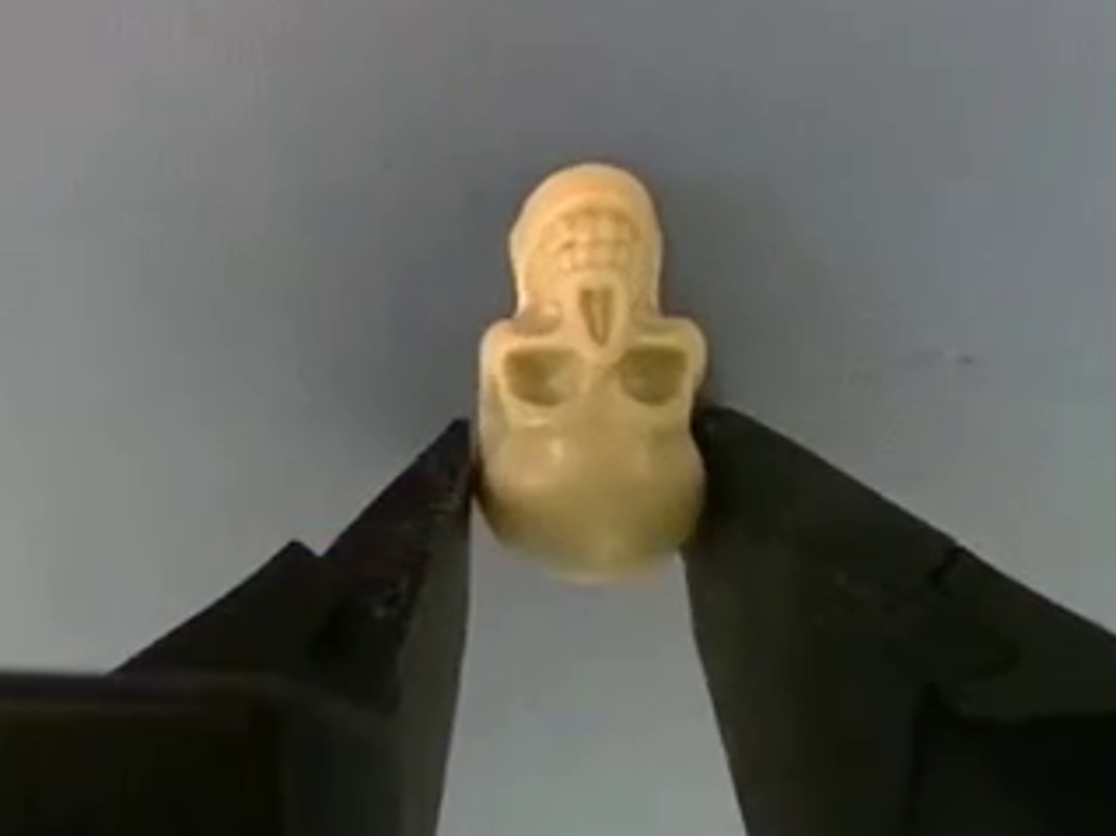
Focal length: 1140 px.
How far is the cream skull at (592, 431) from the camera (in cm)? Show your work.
Actual span: about 3.5 cm
Edge pixels: (592, 166), (592, 578)
Span in pixels = 578 - 166 = 412 px
Distance = focal length * actual span / span in pixels = 1140 * 3.5 / 412 = 9.7 cm
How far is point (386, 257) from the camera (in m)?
0.106
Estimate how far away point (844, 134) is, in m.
0.099
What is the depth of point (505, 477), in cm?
9.6
